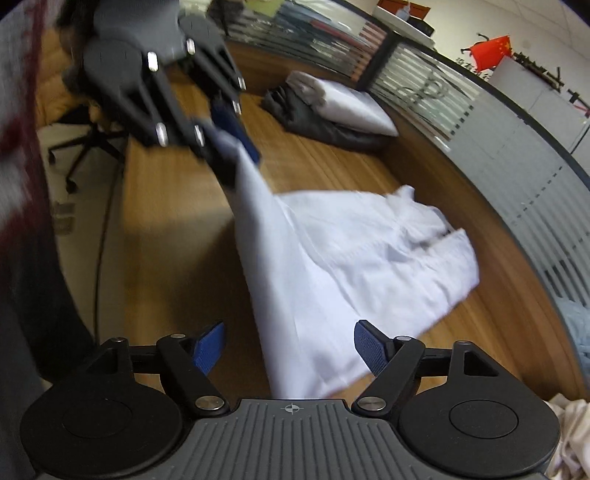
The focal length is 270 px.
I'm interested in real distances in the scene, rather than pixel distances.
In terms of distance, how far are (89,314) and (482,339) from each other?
1.090 metres

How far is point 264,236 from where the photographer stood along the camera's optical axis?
17.3 cm

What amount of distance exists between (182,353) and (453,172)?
0.625 meters

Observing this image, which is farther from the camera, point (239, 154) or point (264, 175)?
point (264, 175)

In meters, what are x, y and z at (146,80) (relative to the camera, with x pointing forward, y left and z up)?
(0.126, 0.093, 0.109)

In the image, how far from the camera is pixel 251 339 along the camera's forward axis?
23.9cm

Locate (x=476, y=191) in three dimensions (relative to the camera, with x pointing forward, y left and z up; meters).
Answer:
(0.482, -0.378, 0.138)

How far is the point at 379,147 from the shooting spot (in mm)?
670

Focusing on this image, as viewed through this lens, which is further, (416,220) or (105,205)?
(105,205)

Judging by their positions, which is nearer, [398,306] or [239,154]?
[239,154]

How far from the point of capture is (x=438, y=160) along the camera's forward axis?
548mm

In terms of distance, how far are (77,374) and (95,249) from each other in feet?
3.662

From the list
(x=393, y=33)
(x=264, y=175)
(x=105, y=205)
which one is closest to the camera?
(x=264, y=175)

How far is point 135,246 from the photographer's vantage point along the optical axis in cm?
24.0

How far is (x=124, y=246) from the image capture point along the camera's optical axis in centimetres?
23.5

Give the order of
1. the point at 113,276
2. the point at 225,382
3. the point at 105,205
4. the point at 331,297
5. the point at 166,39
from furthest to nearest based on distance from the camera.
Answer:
the point at 105,205 > the point at 113,276 > the point at 331,297 > the point at 225,382 > the point at 166,39

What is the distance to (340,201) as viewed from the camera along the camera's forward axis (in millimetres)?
385

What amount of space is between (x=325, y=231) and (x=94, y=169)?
1.411 metres

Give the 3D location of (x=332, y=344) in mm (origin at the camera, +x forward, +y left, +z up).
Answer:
(247, -33, -81)

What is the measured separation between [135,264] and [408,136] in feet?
2.132

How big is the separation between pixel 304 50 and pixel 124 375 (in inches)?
30.58

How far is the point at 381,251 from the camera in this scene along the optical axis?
351mm

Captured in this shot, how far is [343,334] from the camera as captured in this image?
25.9 centimetres
